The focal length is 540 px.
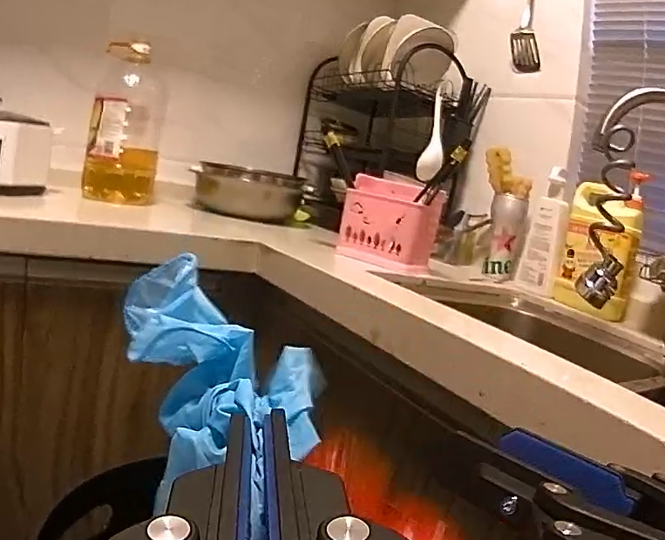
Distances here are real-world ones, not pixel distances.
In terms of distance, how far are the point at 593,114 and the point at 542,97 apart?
122 mm

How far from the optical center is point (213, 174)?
112.0 centimetres

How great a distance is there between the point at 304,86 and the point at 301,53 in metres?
0.094

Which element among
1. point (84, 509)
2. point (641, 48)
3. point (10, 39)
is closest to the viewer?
point (84, 509)

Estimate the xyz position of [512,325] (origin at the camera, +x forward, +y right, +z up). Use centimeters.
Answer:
(88.2, 31.5, -9.2)

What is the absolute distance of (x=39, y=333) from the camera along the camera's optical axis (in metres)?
0.657

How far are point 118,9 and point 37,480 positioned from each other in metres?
1.044

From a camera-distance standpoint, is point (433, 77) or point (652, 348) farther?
point (433, 77)

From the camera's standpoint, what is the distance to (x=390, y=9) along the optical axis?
4.840ft

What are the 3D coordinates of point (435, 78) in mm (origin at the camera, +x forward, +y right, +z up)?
(1168, 248, 443)

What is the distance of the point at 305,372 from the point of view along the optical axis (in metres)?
0.149

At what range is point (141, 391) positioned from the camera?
29.95 inches

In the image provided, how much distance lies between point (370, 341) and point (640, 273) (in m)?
0.541

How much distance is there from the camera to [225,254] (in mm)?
762

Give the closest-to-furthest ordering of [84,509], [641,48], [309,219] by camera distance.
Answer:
[84,509]
[641,48]
[309,219]

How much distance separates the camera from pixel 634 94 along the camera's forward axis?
2.034 feet

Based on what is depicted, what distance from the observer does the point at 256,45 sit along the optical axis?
50.94 inches

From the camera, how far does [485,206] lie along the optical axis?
116.8 cm

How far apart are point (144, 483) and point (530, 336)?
2.377 ft

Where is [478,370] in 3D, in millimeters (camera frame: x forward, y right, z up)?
(419, 120, -80)

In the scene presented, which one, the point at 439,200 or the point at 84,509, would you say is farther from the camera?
the point at 439,200

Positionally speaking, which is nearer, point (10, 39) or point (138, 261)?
point (138, 261)

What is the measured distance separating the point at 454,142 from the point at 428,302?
0.701 m
